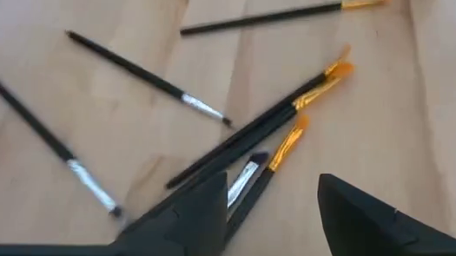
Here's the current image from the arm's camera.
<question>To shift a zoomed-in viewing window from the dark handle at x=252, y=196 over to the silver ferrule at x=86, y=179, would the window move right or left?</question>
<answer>Left.</answer>
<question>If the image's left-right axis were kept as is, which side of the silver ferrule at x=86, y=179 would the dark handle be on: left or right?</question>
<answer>Right.</answer>
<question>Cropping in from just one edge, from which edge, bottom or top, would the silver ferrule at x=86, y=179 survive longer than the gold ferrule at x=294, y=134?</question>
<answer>Top.</answer>
